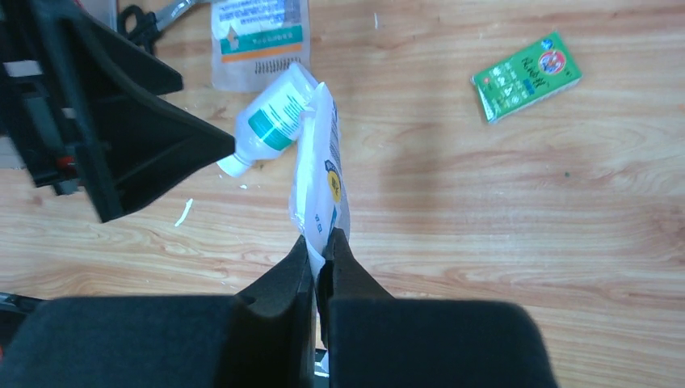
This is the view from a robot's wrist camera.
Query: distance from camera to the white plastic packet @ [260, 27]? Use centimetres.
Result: Seen from the camera, the white plastic packet @ [260, 27] lies at a depth of 29.5 cm.
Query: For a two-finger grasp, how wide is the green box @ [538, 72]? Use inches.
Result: Edge to edge, the green box @ [538, 72] spans 1.4 in.
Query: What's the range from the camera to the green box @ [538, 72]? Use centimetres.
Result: The estimated depth of the green box @ [538, 72] from the camera is 22.1 cm.
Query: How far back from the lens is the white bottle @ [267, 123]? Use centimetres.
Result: From the lens, the white bottle @ [267, 123] is about 25.3 cm away.
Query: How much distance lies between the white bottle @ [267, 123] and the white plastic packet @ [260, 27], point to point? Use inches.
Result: The white plastic packet @ [260, 27] lies at a distance from the white bottle @ [267, 123] of about 3.9 in.
